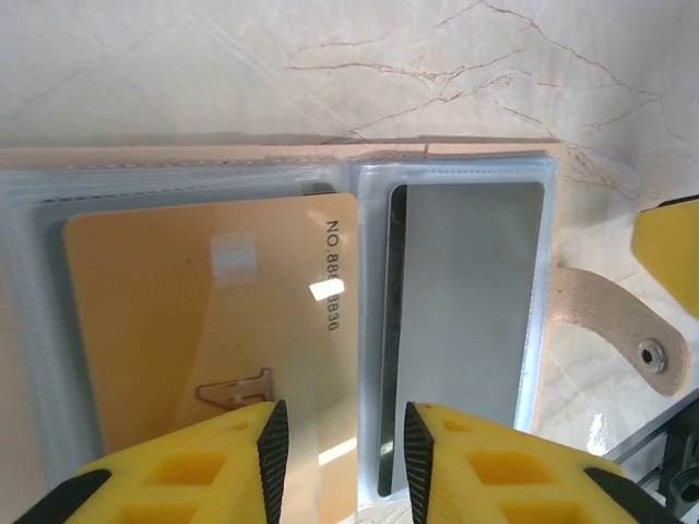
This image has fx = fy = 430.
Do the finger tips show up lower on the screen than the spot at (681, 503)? no
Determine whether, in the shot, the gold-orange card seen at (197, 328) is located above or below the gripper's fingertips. above
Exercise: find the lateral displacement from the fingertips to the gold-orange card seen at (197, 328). left: 0.028m
